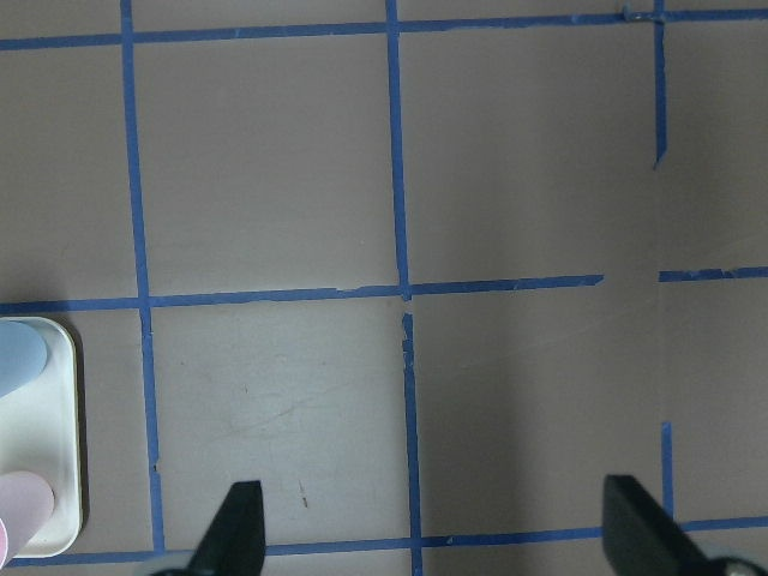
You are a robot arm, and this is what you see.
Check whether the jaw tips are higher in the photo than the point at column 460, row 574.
yes

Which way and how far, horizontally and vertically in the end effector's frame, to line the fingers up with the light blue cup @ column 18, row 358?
left: 32.0 cm and down: 3.2 cm

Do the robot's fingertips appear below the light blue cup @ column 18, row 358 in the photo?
yes

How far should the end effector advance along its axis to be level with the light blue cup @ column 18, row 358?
about 29.5 cm

